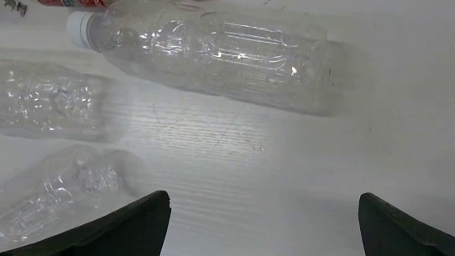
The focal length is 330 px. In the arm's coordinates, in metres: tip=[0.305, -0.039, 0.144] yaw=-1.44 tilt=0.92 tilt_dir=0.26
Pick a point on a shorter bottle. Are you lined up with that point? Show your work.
Shorter bottle: pixel (48, 100)
Spot straight below the gripper: (295, 185)
Offset right in the picture ≈ -0.241 m
Offset up in the picture ≈ 0.080 m
Picture right, in the arm's axes = (cos(yaw), sin(yaw)) = (cos(-1.44), sin(-1.44)) = (0.130, -0.991)
Picture up, in the arm's axes = (-sin(yaw), cos(yaw)) = (0.991, 0.130)
Move = offset right · picture right + offset up · picture up = -0.241 · (0.130, -0.991) + 0.080 · (0.991, 0.130) = (0.048, 0.249) m
Goal = tip + move = (0.305, -0.039) + (0.048, 0.249) = (0.353, 0.210) m
Length of the move = √(0.048² + 0.249²) = 0.254 m
Lined up (within 0.02 m)? 0.254 ≥ 0.02, so no
